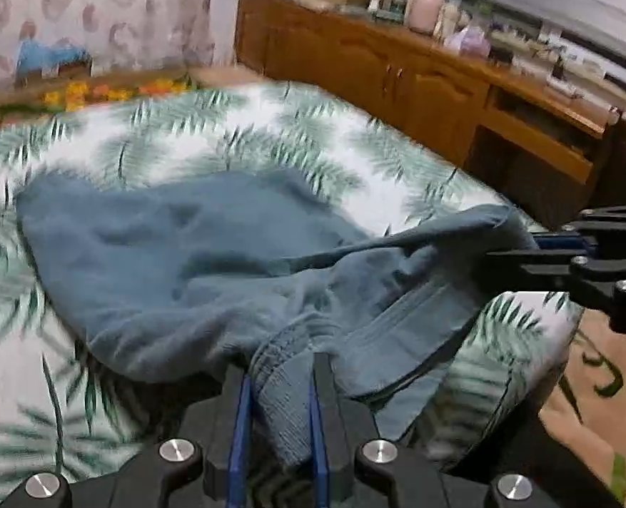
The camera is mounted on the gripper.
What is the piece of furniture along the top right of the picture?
It is a brown wooden cabinet with things on top.

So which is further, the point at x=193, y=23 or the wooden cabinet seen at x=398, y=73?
the point at x=193, y=23

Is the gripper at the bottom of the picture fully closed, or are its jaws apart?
Its jaws are apart, with fabric between them.

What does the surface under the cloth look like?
It is covered in a white fabric with a green leaf pattern.

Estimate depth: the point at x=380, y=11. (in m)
1.69 m

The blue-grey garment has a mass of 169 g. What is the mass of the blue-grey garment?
The blue-grey garment has a mass of 169 g.

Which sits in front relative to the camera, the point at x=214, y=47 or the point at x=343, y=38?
the point at x=343, y=38

